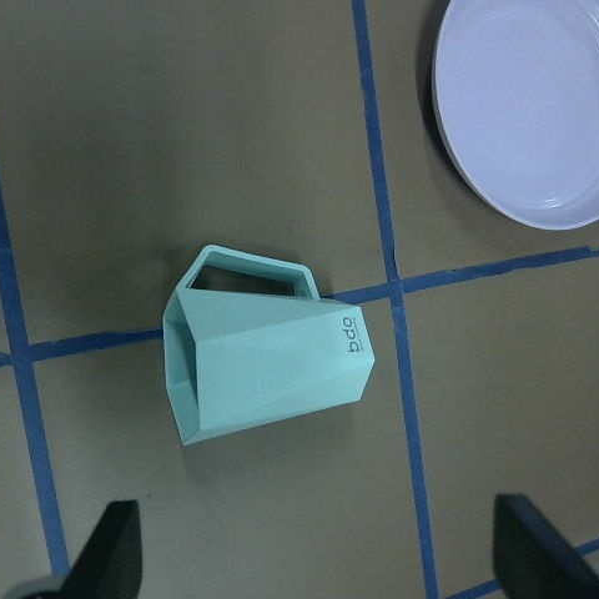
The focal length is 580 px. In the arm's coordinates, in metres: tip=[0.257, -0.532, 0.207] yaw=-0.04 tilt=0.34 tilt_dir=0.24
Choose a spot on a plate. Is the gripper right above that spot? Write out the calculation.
Plate: at (547, 84)
Spot straight below the gripper: (209, 413)
Error right in the image ≈ 0.272 m
Error up in the image ≈ 0.209 m
Image right, in the arm's axes = (cos(yaw), sin(yaw)) = (cos(-0.04), sin(-0.04)) = (0.999, -0.040)
Image up, in the arm's axes = (-sin(yaw), cos(yaw)) = (0.040, 0.999)
Move = error right × image right + error up × image up = 0.272 × (0.999, -0.040) + 0.209 × (0.040, 0.999) = (0.280, 0.198) m
New position = tip + move = (0.257, -0.532) + (0.280, 0.198) = (0.537, -0.334) m
Distance to move = √(0.280² + 0.198²) = 0.343 m
Lined up (within 0.02 m)? 0.343 ≥ 0.02, so no
